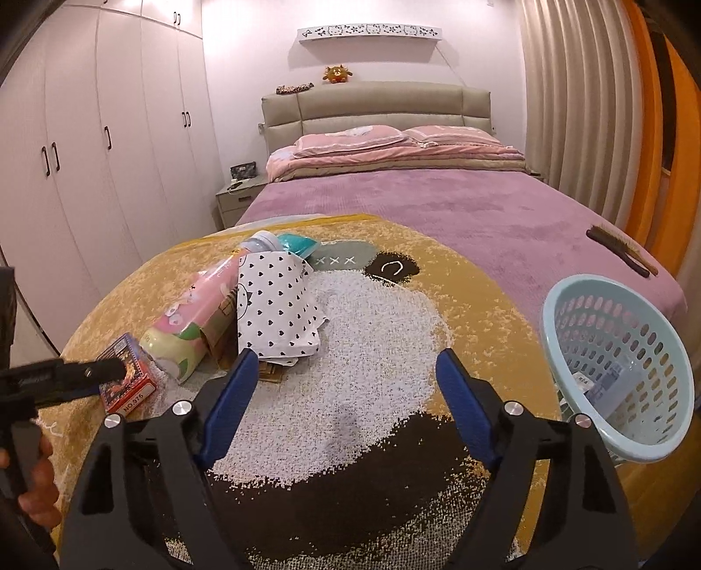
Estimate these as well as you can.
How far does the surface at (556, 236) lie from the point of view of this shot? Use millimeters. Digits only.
714
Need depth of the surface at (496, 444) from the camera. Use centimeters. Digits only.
6.6
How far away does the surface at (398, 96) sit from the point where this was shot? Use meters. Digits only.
1.725
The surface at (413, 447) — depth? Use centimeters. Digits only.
13.7
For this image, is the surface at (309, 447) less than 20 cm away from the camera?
yep
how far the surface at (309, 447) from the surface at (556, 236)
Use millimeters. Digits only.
960
